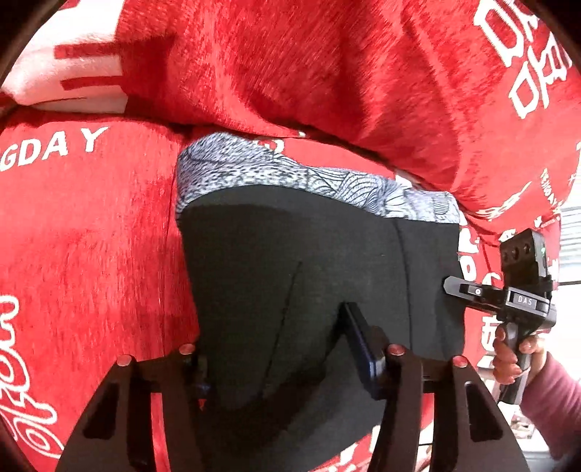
1. Between the red back cushion at (291, 65) and the point at (182, 371), how far is it?
A) 19.7 centimeters B) 9.0 centimeters
A) 19.7 centimeters
2. Which one is less deep in the scene, the point at (370, 357) or the point at (372, 80)?
A) the point at (370, 357) B) the point at (372, 80)
A) the point at (370, 357)
3. Is the point at (182, 371) nearer to the camera than the red back cushion at (291, 65), or the other way round?
A) the red back cushion at (291, 65) B) the point at (182, 371)
B) the point at (182, 371)
